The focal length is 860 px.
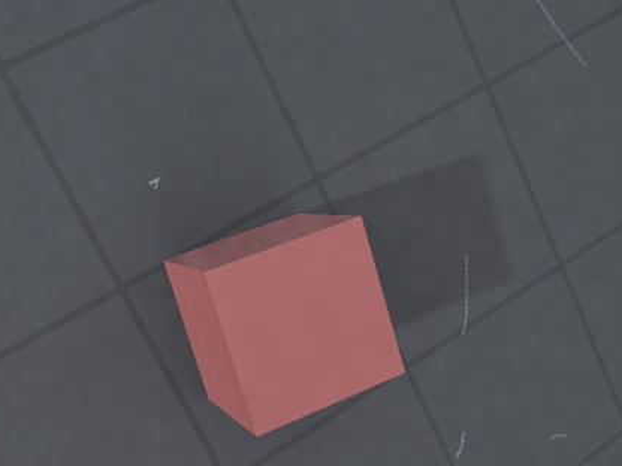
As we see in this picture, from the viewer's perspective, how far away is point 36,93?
19.9cm

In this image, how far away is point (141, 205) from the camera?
210mm

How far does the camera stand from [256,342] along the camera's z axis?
18.2 cm

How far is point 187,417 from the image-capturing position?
216 mm

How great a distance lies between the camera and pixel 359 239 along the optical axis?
0.626ft

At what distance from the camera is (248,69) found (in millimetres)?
219

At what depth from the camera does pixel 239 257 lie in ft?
0.60

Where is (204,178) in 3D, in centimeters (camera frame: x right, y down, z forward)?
(-2.7, -1.4, 21.5)

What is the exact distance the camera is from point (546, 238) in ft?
0.84
